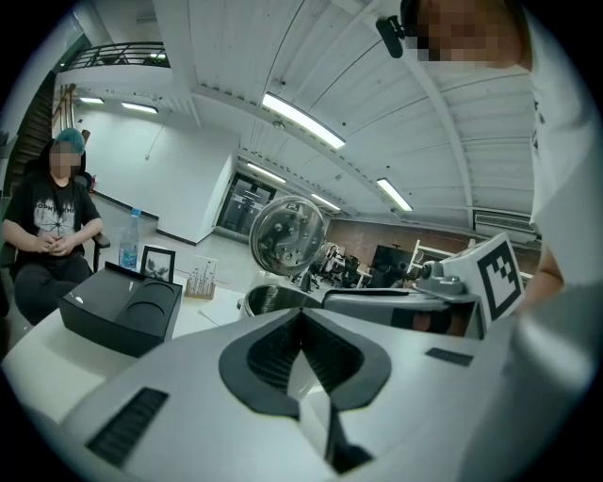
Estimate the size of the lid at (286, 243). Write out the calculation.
Real size ≈ 12.1 cm
Edges: (286, 197), (286, 275)
Apparent size = 275 - 197 = 78 px
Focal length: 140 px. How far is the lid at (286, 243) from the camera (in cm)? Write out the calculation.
Distance from the camera = focal length * real size / apparent size = 140 * 12.1 / 78 = 21.7 cm
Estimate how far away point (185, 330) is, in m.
0.26
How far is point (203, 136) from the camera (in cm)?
248.1
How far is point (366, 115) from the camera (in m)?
1.39
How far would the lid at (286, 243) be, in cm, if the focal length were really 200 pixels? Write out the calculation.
Distance from the camera = focal length * real size / apparent size = 200 * 12.1 / 78 = 31.0 cm
